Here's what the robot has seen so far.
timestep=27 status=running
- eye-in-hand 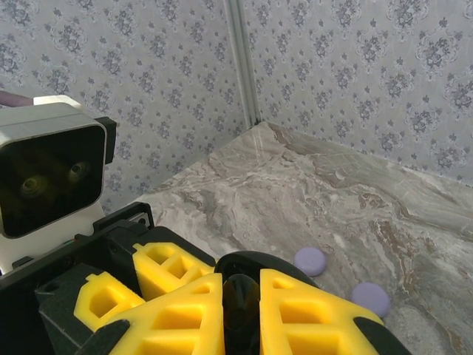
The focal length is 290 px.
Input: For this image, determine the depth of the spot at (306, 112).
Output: 78.3cm
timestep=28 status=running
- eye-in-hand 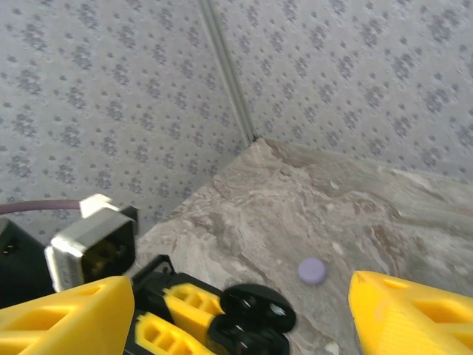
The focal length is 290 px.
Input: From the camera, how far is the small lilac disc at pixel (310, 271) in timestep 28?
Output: 50.5cm
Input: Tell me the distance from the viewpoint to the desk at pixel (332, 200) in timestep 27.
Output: 58.0cm
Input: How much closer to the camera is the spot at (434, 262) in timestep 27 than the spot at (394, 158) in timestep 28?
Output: 23.5cm
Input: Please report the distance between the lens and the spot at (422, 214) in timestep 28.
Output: 54.4cm
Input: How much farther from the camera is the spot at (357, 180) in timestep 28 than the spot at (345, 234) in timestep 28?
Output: 10.6cm
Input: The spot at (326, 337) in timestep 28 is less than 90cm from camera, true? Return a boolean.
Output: True
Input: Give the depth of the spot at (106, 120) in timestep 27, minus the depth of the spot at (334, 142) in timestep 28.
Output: -63.3cm
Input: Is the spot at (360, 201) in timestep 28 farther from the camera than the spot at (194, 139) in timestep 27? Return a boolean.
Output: False
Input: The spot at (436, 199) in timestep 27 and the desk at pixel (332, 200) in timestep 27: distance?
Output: 18.4cm
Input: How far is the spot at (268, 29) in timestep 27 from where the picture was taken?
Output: 73.6cm
